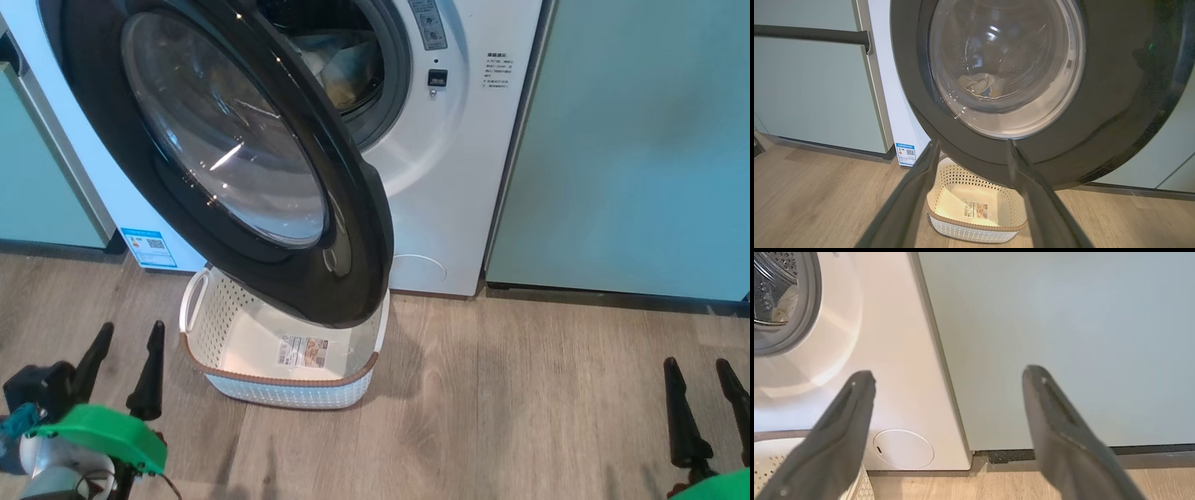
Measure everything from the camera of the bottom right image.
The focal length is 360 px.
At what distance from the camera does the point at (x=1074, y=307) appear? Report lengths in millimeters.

Around 433 millimeters

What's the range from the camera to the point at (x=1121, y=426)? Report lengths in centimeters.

Around 55.8 centimeters

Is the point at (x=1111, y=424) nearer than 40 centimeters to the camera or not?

No

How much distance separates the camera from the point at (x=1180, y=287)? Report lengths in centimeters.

Around 40.9 centimeters

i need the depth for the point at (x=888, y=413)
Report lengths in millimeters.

Around 582 millimeters

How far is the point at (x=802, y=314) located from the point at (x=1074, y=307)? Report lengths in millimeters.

Around 374 millimeters

